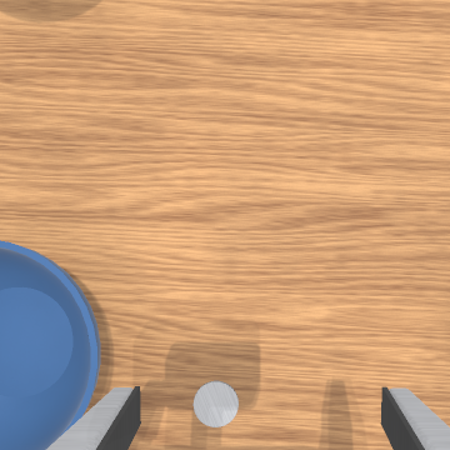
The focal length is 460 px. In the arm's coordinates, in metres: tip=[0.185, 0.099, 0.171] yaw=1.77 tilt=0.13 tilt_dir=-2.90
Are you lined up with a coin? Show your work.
Coin: pixel (215, 404)
Where the gripper would land: (262, 345)
Offset right in the image ≈ -0.024 m
Offset up in the image ≈ -0.030 m
Image right, in the arm's axes = (cos(yaw), sin(yaw)) = (cos(1.77), sin(1.77)) = (-0.198, 0.980)
Image up, in the arm's axes = (-sin(yaw), cos(yaw)) = (-0.980, -0.198)
Move = offset right × image right + offset up × image up = -0.024 × (-0.198, 0.980) + (-0.030) × (-0.980, -0.198) = (0.034, -0.018) m
Goal = tip + move = (0.185, 0.099) + (0.034, -0.018) = (0.219, 0.081) m
Distance to move = √(0.034² + (-0.018)²) = 0.038 m
Lined up (within 0.02 m)? 0.038 ≥ 0.02, so no
